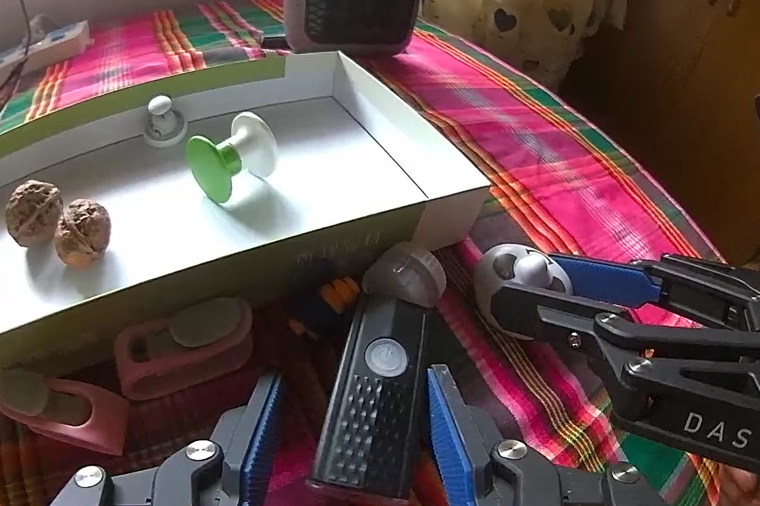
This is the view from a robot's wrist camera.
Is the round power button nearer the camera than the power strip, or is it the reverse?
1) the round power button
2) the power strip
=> 1) the round power button
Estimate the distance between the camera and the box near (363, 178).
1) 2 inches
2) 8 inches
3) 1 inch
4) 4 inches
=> 2) 8 inches
